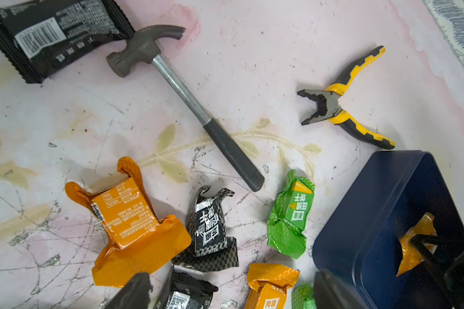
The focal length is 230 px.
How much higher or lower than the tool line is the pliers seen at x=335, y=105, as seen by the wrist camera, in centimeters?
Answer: Shift 1.0 centimetres up to line up.
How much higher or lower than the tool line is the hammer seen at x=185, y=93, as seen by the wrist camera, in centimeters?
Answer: Shift 4.0 centimetres up to line up.
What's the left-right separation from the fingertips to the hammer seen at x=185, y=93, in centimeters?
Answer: For the hammer seen at x=185, y=93: 4.0 centimetres to the left.
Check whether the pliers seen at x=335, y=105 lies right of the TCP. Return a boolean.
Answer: True
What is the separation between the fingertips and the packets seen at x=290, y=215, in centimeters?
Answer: That's about 15.2 centimetres.
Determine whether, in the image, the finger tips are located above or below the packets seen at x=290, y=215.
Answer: The finger tips appear below the packets seen at x=290, y=215 in the image.
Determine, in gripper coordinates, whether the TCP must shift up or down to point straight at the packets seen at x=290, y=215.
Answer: For pointing at the packets seen at x=290, y=215, the required vertical shift in the tool frame is down.
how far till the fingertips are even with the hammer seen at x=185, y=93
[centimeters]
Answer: Approximately 13.8 centimetres.
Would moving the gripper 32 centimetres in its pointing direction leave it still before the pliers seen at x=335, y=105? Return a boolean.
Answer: False
